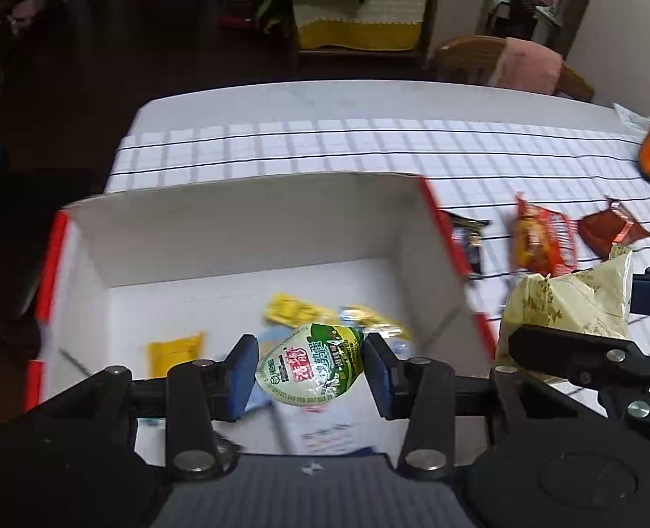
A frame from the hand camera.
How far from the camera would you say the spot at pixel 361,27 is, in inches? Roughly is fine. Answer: ~67 in
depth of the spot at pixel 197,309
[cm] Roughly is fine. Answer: ~33 cm
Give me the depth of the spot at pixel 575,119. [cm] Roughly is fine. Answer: ~61 cm
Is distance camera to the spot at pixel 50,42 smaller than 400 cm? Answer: yes
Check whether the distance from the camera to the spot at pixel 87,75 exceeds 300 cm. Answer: no
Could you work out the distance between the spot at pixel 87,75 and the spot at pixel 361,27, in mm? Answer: ~1557 mm
